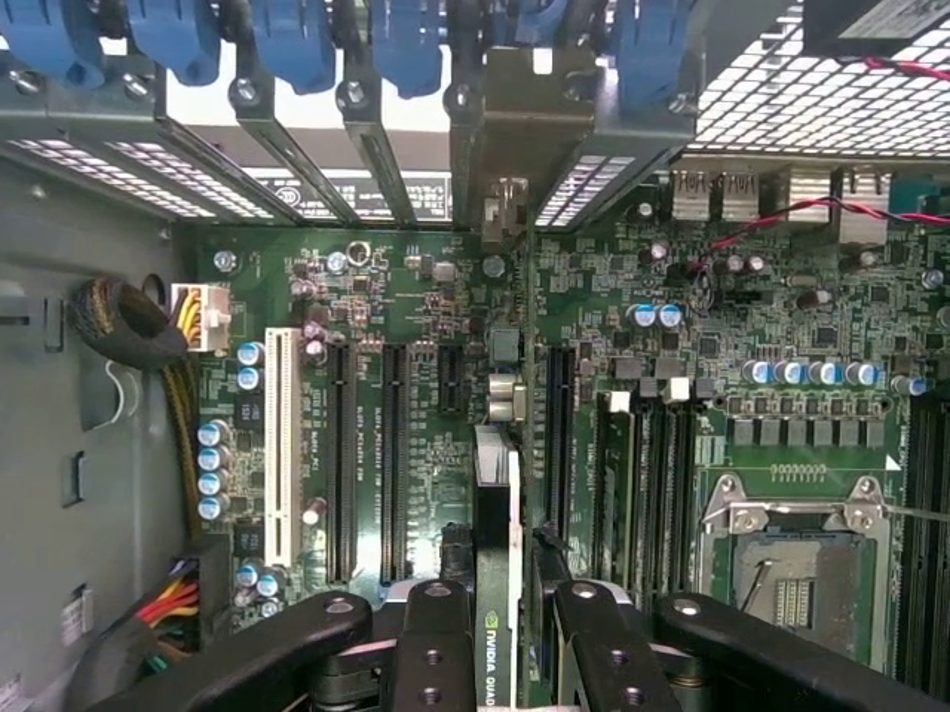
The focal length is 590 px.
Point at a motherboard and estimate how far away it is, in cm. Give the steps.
Location: (704, 408)
Endpoints: (215, 431), (936, 449)
Apparent size = √((936 - 215)² + (449 - 431)²) = 721 px
True size ≈ 27.5 cm
Depth = focal length × true size / apparent size = 590 × 27.5 / 721 = 22.5 cm
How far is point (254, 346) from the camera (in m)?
0.21
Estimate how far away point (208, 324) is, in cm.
19.8
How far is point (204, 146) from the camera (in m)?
0.13
